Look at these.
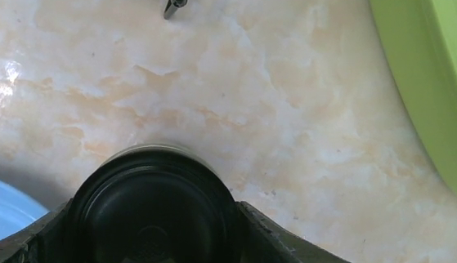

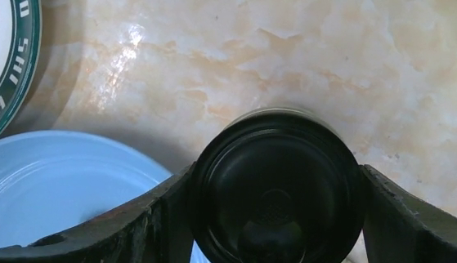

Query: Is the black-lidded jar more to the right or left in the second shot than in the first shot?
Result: Right.
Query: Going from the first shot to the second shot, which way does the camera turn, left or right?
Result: Left.
